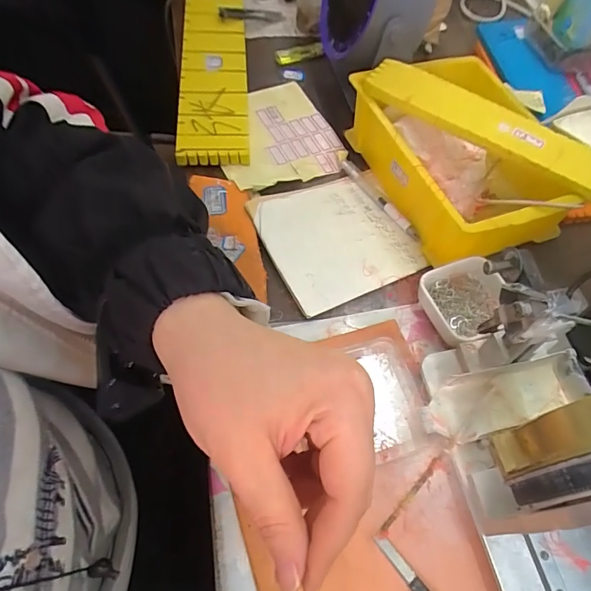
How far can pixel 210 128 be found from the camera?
1.762 ft

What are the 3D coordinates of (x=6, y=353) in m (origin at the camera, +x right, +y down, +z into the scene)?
(-0.158, 0.035, 0.250)

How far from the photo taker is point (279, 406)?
0.163 m

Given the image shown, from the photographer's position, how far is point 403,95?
46.1 cm

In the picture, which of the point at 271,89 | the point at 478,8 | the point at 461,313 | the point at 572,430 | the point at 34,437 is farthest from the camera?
the point at 478,8

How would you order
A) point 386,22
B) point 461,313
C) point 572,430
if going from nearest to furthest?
point 572,430 < point 461,313 < point 386,22

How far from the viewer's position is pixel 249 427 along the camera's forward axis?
0.546ft

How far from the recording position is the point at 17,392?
10.21 inches

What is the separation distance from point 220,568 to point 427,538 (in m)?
0.158

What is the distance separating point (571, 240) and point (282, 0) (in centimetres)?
56.5

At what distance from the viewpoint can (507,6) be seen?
2.498 feet

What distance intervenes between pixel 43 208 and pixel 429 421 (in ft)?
0.963

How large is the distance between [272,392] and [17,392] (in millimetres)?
179

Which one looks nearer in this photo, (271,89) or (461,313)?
(461,313)

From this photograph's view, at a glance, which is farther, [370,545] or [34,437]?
[370,545]

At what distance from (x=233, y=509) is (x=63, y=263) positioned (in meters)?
0.209

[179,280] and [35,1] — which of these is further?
[35,1]

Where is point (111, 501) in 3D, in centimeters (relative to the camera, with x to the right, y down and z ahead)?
(-15.5, 17.8, 36.0)

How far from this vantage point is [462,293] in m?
0.412

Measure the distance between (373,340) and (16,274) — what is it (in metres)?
0.272

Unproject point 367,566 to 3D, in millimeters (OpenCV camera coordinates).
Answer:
(54, 204, 288)

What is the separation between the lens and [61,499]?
272mm

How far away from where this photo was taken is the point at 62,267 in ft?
0.797
